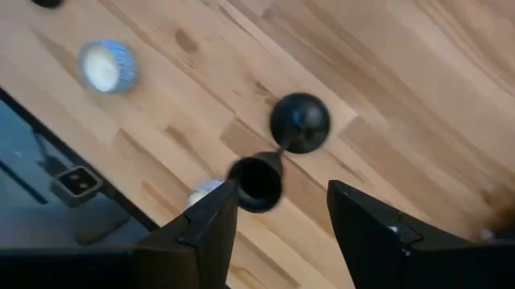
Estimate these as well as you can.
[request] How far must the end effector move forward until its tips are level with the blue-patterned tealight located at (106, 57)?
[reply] around 22.4 centimetres
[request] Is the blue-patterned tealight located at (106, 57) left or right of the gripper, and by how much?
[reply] left 19.4 centimetres
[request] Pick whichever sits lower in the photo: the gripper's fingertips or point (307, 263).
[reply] point (307, 263)
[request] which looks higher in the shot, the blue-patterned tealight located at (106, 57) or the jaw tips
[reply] the blue-patterned tealight located at (106, 57)
